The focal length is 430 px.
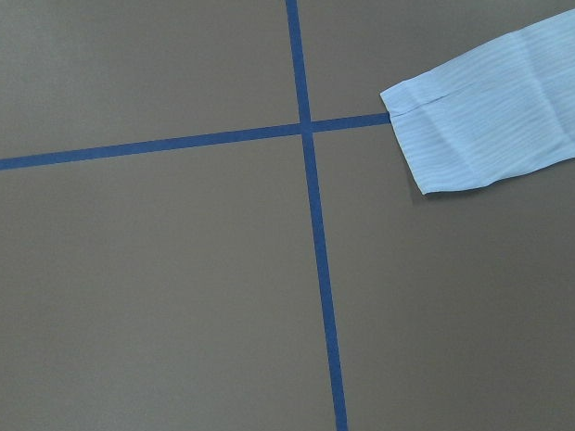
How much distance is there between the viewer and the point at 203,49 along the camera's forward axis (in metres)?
0.392

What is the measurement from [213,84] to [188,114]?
35 mm

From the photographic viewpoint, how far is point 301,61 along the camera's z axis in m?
0.389

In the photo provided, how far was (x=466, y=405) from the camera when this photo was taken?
1.210 ft

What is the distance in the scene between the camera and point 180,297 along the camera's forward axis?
0.380m

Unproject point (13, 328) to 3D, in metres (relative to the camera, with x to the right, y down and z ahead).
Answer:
(-0.244, 0.101, 0.382)

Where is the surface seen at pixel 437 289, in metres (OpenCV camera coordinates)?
(0.130, 0.065, 0.375)

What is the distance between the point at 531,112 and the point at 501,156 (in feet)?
0.157

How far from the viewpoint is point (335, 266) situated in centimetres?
37.8

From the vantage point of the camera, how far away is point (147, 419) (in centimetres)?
37.4

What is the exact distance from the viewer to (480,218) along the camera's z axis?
0.377 meters

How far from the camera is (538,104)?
38.0 cm

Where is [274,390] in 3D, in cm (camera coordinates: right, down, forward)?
(-1.2, 15.2, 37.3)

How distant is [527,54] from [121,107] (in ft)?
1.201

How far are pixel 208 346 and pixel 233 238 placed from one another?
3.79 inches

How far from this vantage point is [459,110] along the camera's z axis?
1.253ft

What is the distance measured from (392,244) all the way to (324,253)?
0.061 metres

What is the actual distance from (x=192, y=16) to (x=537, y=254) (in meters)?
0.373
